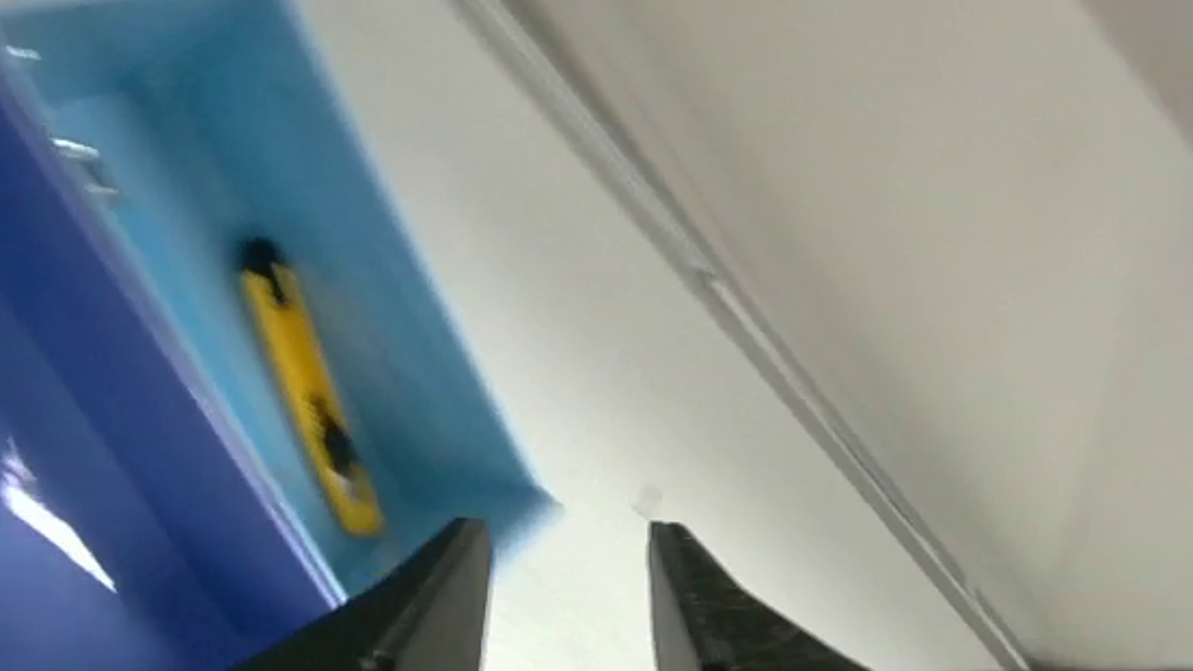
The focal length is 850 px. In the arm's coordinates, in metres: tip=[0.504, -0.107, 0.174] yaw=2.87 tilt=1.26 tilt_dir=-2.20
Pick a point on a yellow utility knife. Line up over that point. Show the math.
Yellow utility knife: at (264, 270)
Where the gripper would land: (302, 563)
Offset right in the picture: about 0.006 m (measured parallel to the ground, though from here the point appears left of the landing spot)
Offset up in the picture: about 0.095 m
Picture right, in the arm's axes = (cos(yaw), sin(yaw)) = (cos(2.87), sin(2.87)) = (-0.963, 0.268)
Picture up, in the arm's axes = (-sin(yaw), cos(yaw)) = (-0.268, -0.963)
Move = offset right * picture right + offset up * picture up = 0.006 * (-0.963, 0.268) + 0.095 * (-0.268, -0.963) = (-0.031, -0.090) m
Target = tip + move = (0.504, -0.107) + (-0.031, -0.090) = (0.473, -0.197) m
Distance to move = sqrt((-0.031)^2 + (-0.090)^2) = 0.095 m
Lined up before the move (within 0.02 m)? 0.095 >= 0.02, so no
